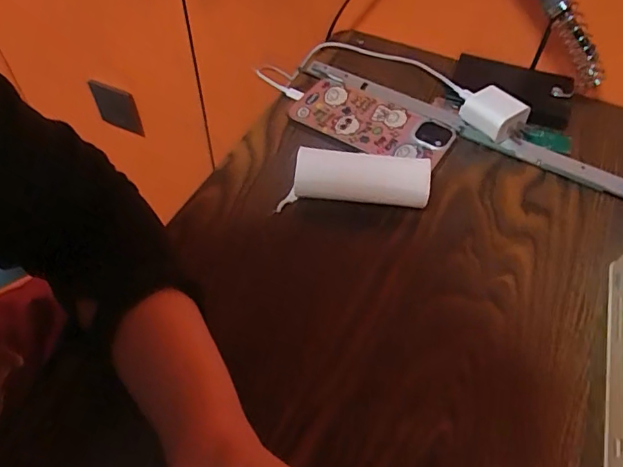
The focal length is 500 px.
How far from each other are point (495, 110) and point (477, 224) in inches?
4.00

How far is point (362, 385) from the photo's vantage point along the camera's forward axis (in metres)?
0.304

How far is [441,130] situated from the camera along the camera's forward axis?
413 mm

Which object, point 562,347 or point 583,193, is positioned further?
point 583,193

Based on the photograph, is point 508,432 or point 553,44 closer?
point 508,432

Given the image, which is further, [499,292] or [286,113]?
[286,113]

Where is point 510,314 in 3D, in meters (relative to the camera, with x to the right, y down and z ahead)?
(0.133, 0.054, 0.331)

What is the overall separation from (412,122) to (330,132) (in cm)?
7.0

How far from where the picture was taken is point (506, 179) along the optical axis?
392 mm

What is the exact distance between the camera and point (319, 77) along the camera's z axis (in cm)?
46.1

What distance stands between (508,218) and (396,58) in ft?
0.656

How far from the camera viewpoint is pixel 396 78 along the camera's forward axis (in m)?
0.472

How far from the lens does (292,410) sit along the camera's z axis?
307mm

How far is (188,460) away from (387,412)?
13.4cm

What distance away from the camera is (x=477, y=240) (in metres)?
0.363

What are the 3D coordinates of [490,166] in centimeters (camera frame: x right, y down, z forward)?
(14.6, -5.4, 40.2)

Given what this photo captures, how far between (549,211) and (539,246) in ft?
0.115

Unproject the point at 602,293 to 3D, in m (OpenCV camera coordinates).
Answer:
(0.200, 0.041, 0.339)

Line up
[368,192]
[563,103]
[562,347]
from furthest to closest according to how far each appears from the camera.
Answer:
[563,103] → [368,192] → [562,347]

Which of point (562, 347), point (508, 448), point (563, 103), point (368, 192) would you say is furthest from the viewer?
point (563, 103)

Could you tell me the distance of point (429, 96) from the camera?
44.8 cm

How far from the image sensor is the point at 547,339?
322mm

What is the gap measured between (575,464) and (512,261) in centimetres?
13.4
